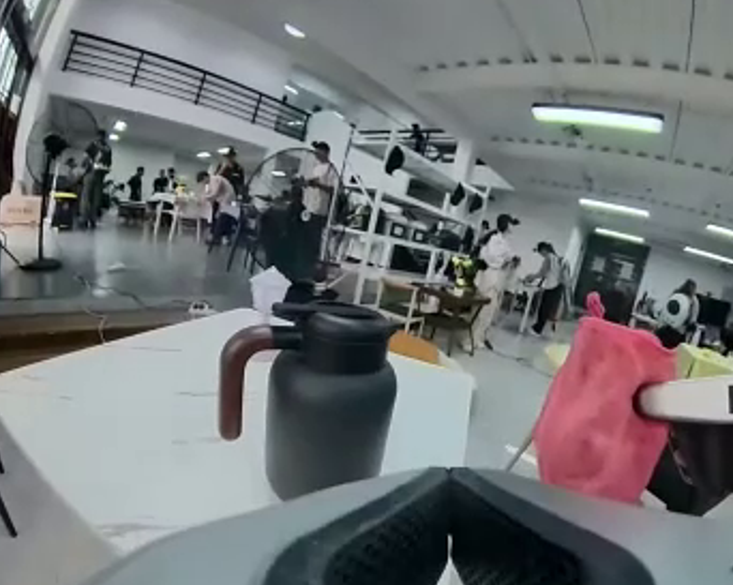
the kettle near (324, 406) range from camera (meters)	0.285
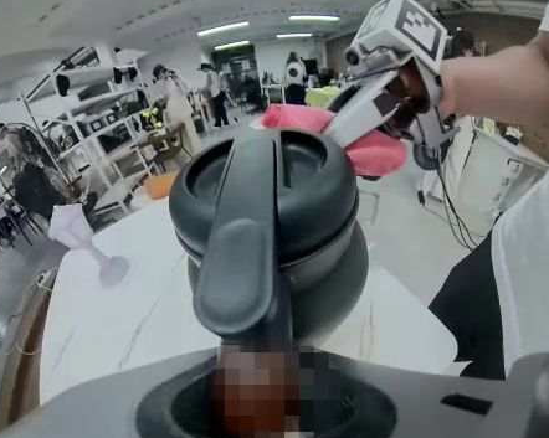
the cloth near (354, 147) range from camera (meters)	0.175
